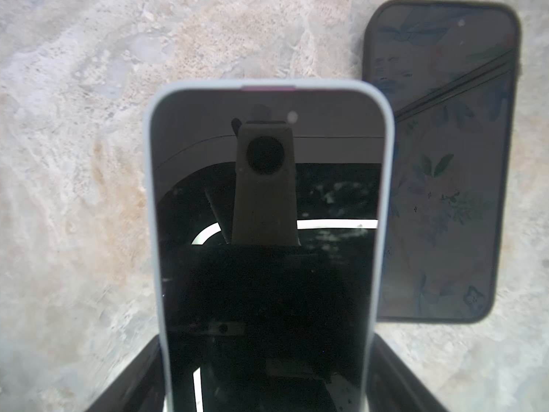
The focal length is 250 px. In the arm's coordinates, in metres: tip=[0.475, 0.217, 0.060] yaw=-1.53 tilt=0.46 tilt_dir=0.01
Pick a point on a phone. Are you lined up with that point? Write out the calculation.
Phone: pixel (252, 376)
Where the gripper would land: (262, 348)
Error right in the image ≈ -0.003 m
Error up in the image ≈ -0.006 m
Image right, in the arm's axes = (cos(yaw), sin(yaw)) = (cos(-1.53), sin(-1.53)) = (0.041, -0.999)
Image up, in the arm's axes = (-sin(yaw), cos(yaw)) = (0.999, 0.041)
Move = error right × image right + error up × image up = -0.003 × (0.041, -0.999) + (-0.006) × (0.999, 0.041) = (-0.006, 0.003) m
Target = tip + move = (0.475, 0.217) + (-0.006, 0.003) = (0.469, 0.220) m
Distance to move = √((-0.006)² + 0.003²) = 0.007 m
Lined up (within 0.02 m)? 0.007 < 0.02, so yes
